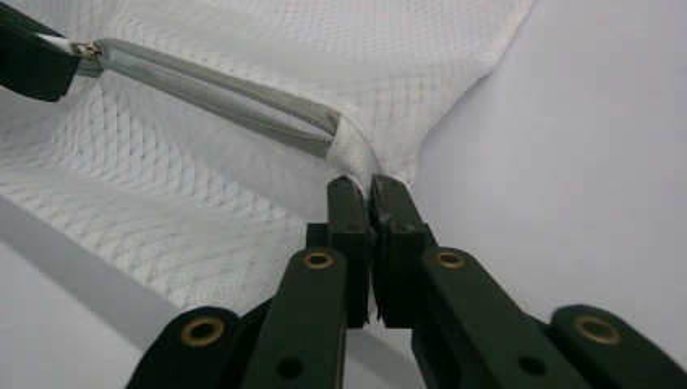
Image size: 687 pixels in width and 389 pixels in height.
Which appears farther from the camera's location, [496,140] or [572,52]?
[572,52]

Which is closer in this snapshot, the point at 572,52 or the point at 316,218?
the point at 316,218

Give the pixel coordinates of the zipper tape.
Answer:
[219,98]

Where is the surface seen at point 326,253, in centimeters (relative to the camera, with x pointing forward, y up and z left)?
(7.2, -1.2, 0.3)

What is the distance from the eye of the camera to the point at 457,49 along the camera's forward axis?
23.7cm

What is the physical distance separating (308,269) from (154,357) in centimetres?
2.8

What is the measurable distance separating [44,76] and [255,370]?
0.142 m

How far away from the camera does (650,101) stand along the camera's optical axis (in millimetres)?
212

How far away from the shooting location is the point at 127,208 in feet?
0.519

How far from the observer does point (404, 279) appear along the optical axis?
0.079 m

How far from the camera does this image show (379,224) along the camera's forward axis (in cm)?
8.5

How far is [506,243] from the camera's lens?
151 mm

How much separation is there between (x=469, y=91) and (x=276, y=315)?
192mm

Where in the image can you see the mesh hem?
(357, 158)

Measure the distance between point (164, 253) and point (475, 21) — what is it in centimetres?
25.3

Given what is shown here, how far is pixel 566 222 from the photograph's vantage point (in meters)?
0.158

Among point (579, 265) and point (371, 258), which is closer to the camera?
point (371, 258)

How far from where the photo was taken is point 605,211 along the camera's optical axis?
0.532 feet

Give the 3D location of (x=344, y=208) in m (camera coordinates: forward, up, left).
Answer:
(0.089, -0.004, 0.000)
